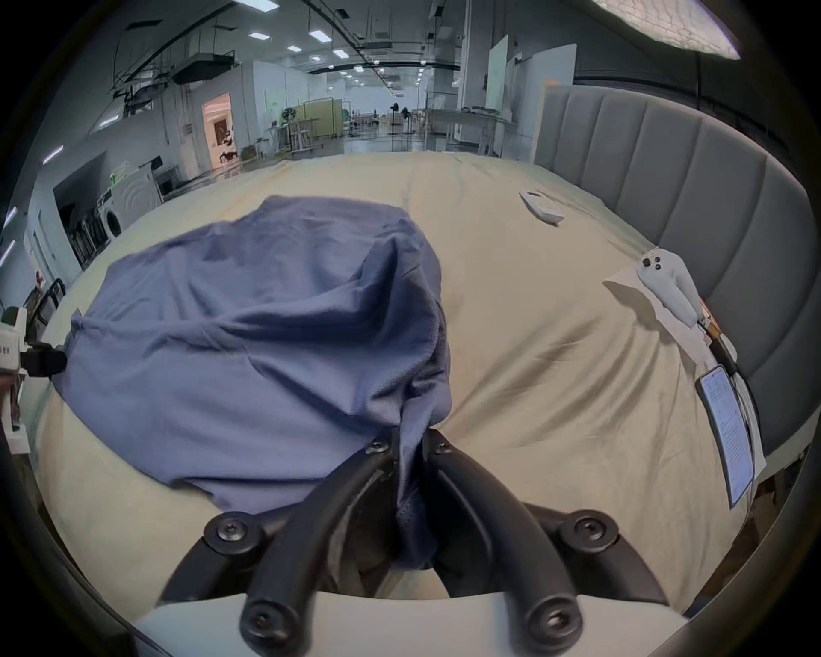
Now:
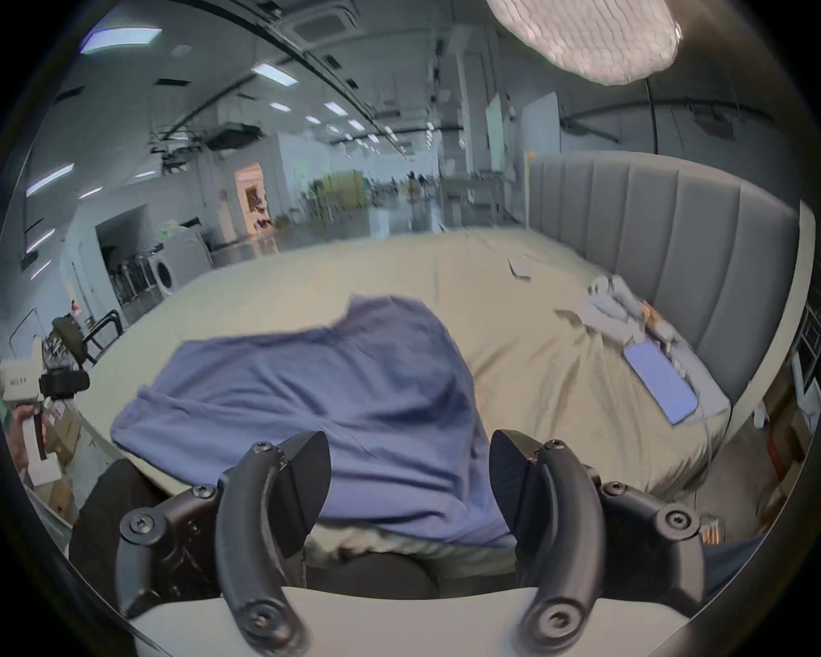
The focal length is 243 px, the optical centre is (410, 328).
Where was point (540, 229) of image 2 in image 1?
[551, 167]
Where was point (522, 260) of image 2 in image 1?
[538, 197]
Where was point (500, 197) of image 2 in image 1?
[491, 138]
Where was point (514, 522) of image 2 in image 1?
on the gripper
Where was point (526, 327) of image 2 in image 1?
[578, 318]
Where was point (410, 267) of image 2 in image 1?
[367, 185]
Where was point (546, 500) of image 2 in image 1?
on the gripper
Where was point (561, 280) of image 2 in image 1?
[600, 236]
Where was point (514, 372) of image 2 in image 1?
[571, 451]
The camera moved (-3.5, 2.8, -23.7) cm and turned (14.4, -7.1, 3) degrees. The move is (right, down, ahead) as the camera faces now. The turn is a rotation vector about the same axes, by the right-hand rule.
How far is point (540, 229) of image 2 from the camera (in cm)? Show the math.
In image 1: (551, 167)
Lens distortion: too large to triangulate
Depth ≈ 90.5 cm
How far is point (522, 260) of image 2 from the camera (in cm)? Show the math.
In image 1: (538, 197)
Lens distortion: too large to triangulate
Depth ≈ 64.8 cm
